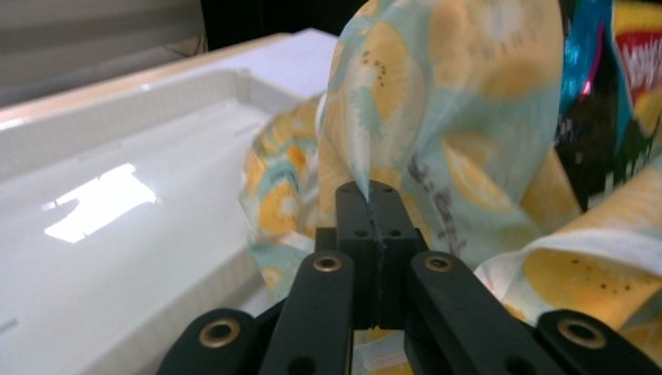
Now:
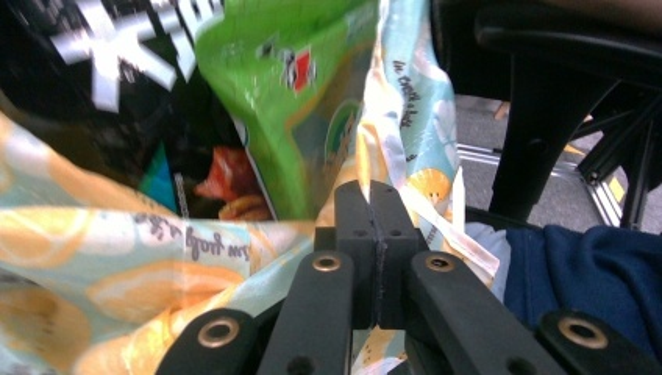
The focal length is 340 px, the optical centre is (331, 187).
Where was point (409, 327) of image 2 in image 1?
on the gripper
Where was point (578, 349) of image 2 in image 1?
on the gripper
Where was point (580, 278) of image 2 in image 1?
out of view
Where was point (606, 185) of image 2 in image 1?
out of view
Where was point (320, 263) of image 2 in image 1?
on the gripper
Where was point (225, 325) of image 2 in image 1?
on the gripper
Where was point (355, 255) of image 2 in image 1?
on the gripper
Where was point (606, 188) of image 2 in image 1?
out of view
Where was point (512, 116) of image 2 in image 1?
out of view
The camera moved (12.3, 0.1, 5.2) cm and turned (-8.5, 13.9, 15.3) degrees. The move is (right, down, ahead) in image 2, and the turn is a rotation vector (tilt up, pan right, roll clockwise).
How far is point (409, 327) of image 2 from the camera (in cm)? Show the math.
In image 1: it moves with the camera, so can't triangulate
Depth ~ 7.8 cm
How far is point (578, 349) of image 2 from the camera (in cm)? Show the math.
In image 1: it moves with the camera, so can't triangulate
Depth ~ 5.2 cm
